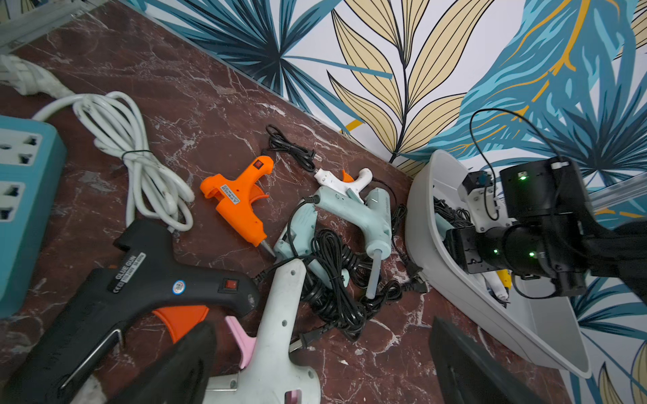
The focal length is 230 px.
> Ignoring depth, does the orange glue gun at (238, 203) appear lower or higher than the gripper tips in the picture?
higher
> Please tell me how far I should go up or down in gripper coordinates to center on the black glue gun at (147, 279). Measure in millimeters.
down by 60 mm
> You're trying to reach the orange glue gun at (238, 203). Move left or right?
left
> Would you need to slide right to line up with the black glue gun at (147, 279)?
no
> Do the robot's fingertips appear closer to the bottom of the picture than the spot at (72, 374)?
no
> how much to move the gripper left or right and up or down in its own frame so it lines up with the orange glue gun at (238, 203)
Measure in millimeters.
left by 109 mm, down by 45 mm
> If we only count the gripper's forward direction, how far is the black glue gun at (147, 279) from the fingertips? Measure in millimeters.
~86 mm
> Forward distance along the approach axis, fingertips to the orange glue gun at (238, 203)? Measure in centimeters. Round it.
~19 cm
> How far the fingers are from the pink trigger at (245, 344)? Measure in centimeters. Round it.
~17 cm
